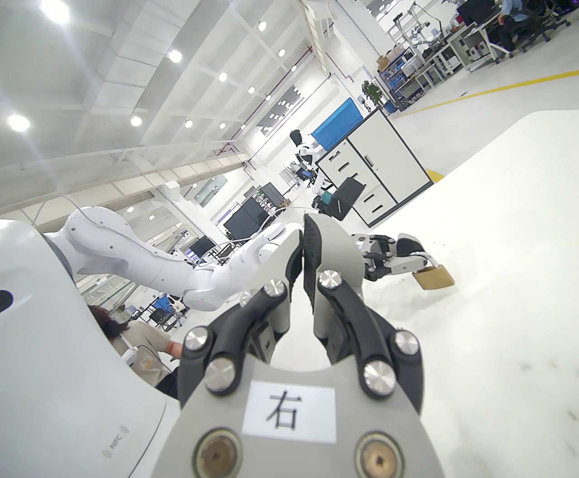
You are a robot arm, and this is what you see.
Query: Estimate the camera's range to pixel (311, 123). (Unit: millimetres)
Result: 5526
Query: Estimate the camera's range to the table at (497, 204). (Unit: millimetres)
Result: 337
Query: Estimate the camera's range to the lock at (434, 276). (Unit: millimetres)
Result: 302
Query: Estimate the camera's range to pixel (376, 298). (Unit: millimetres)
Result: 397
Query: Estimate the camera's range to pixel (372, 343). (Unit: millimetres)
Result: 64
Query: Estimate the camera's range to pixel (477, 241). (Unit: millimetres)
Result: 317
